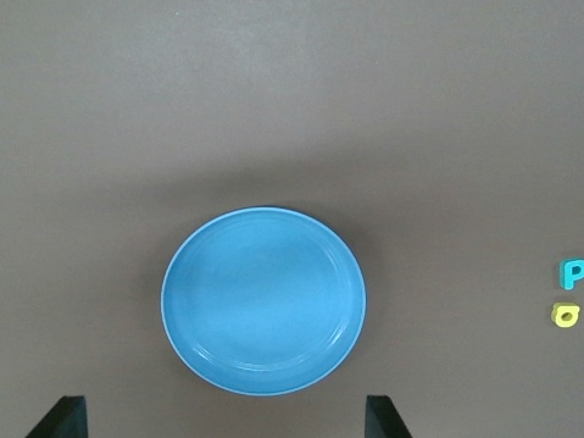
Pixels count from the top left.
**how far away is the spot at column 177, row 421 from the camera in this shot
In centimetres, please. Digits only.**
50.3

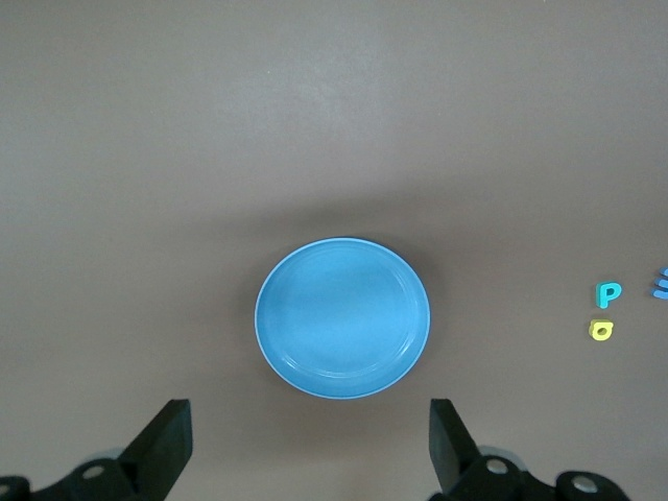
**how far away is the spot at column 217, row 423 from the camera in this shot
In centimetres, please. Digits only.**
51.3

